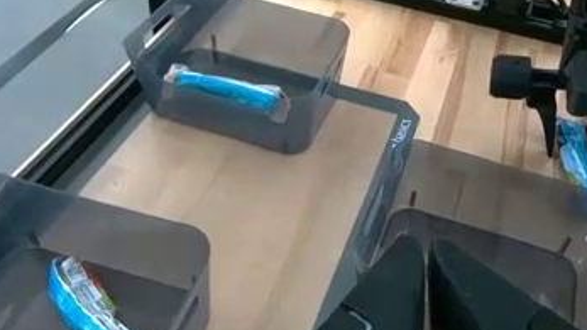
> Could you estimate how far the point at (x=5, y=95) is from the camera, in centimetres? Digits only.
196.8
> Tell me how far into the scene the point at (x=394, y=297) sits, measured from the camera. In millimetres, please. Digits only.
76
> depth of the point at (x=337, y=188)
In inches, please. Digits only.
20.7
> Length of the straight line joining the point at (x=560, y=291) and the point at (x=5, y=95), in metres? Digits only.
1.954
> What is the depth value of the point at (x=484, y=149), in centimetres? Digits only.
55.9
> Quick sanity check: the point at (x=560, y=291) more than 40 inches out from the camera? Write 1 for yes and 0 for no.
0
